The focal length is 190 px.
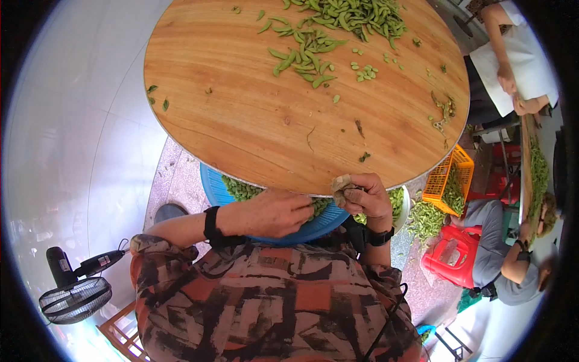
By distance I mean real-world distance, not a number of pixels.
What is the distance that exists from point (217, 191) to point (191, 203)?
2.766 feet

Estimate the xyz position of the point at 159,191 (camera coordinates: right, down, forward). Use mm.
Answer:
(-950, 136, 1145)

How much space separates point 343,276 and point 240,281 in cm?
16.4

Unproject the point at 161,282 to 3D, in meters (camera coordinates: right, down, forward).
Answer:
(-0.188, 0.164, 0.193)

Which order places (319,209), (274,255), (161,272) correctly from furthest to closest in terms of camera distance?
(319,209) → (274,255) → (161,272)

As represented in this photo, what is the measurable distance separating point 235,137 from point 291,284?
28.8 centimetres

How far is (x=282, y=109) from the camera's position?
356mm

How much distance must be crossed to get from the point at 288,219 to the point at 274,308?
0.138 metres

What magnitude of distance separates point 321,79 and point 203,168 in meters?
0.337

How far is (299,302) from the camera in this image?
0.212 meters

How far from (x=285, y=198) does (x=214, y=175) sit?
9.51 inches

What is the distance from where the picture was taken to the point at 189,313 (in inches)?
6.61

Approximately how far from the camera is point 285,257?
0.982 feet

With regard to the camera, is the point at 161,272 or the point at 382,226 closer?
the point at 161,272

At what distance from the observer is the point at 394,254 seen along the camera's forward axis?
1062 mm

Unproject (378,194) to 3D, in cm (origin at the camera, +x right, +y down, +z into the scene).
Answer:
(15.6, 3.5, 28.7)

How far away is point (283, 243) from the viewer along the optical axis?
35.6cm

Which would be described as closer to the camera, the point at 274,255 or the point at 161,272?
the point at 161,272

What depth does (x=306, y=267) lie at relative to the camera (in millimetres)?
283

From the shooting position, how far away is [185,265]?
26.7cm

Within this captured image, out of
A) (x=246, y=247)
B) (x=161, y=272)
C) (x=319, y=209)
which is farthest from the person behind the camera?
(x=319, y=209)

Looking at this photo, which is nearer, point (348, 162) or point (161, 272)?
point (161, 272)

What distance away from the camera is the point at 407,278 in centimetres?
106.8
